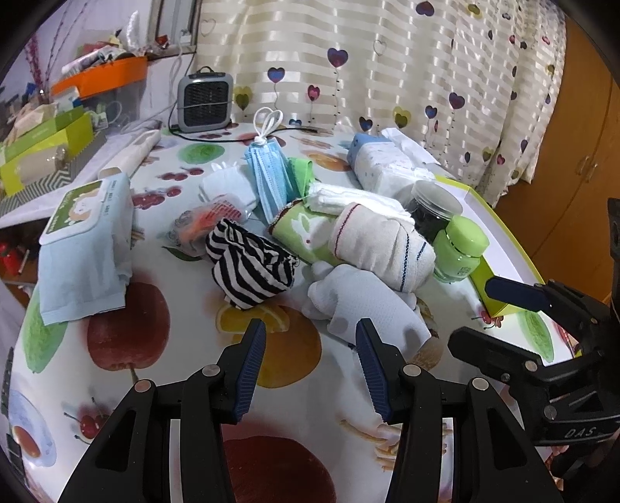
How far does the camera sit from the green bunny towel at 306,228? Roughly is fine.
Looks like 0.21 m.
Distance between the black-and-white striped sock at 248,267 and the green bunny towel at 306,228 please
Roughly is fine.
My estimate is 0.07 m.
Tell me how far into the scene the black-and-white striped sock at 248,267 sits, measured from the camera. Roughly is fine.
The black-and-white striped sock at 248,267 sits about 0.16 m away.
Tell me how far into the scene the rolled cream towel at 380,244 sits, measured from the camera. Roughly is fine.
Estimated at 0.16 m.
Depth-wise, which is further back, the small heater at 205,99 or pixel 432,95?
pixel 432,95
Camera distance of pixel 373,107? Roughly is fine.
Looks like 0.60 m.
